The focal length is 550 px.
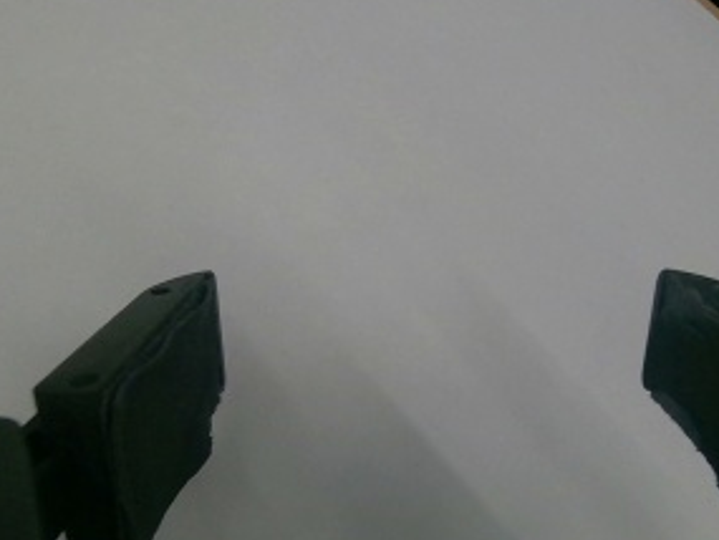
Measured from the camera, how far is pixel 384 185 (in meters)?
0.161

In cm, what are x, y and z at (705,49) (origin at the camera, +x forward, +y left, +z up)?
(30.7, -20.2, 12.9)

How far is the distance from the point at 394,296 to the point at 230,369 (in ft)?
0.150

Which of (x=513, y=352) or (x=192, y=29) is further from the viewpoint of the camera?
(x=192, y=29)

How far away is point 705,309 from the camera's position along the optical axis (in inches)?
3.10

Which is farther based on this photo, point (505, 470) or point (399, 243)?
point (399, 243)

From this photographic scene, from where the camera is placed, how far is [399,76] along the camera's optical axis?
0.190m

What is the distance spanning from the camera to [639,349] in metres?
0.162

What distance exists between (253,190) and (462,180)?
6.8 cm

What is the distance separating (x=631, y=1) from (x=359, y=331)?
0.288 meters

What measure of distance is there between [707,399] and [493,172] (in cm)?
11.5

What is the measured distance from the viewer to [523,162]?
0.621ft

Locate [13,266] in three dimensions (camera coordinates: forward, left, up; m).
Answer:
(0.113, 0.069, 0.001)

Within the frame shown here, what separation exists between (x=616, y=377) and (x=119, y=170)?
14.3 centimetres

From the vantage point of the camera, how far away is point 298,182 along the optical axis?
0.150m

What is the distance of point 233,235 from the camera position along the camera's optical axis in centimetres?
13.4

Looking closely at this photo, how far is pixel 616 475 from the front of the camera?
0.136 m

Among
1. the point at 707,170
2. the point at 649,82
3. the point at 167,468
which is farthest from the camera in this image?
the point at 649,82

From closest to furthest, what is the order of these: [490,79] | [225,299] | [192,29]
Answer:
[225,299], [192,29], [490,79]

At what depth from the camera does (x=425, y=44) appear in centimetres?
20.5

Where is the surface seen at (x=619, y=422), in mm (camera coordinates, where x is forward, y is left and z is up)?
(146, -71, -42)

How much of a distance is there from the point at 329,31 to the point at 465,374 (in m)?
0.126

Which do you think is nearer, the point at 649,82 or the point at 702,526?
the point at 702,526
